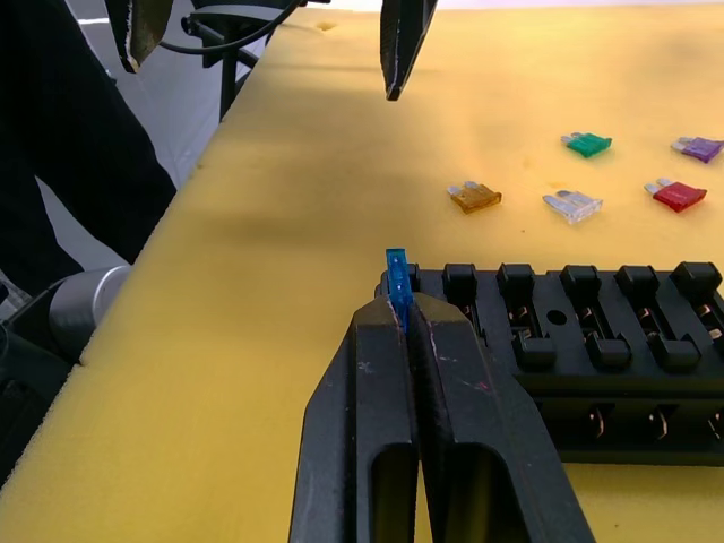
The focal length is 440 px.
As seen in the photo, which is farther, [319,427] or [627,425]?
[627,425]

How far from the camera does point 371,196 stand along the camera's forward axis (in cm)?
20.1

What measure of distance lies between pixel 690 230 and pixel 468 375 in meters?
0.171

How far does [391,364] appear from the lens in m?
0.068

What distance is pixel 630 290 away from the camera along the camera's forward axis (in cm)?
12.3

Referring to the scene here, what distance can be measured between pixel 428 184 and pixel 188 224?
0.109 meters

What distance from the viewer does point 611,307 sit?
120 millimetres

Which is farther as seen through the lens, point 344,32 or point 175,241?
point 344,32

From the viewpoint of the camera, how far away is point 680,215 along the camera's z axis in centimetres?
19.0

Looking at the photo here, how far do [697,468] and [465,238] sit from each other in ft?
0.340

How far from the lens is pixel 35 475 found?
11.5 cm

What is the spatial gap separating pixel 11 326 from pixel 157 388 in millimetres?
248

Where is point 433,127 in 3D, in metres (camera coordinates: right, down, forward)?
(0.040, -0.078, 0.246)

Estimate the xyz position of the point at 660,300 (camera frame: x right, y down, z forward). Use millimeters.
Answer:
(82, 9, 120)

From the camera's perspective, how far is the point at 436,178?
8.33 inches

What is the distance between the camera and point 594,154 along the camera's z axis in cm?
22.5

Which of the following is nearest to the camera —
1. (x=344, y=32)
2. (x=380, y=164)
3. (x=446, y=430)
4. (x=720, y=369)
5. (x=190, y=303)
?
(x=446, y=430)

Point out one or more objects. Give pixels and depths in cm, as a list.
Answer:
- blue fuse [396, 275]: 10.5 cm
